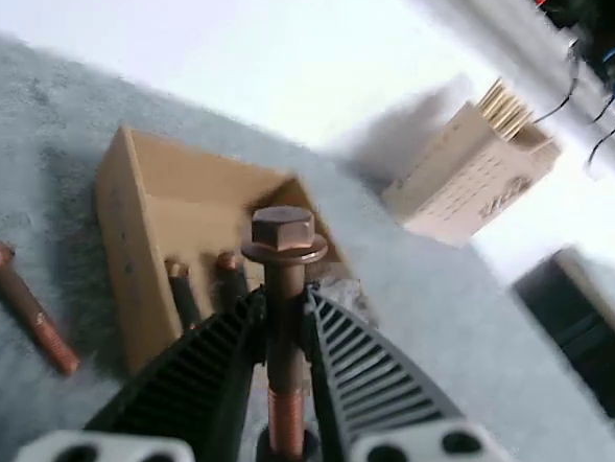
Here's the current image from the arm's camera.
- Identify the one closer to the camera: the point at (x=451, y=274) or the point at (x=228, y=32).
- The point at (x=228, y=32)
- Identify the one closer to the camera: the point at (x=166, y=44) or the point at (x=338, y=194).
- The point at (x=166, y=44)
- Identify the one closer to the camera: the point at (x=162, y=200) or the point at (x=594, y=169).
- The point at (x=162, y=200)
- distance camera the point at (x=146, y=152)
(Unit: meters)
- 0.315 metres
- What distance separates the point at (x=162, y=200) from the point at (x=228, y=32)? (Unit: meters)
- 0.207 metres
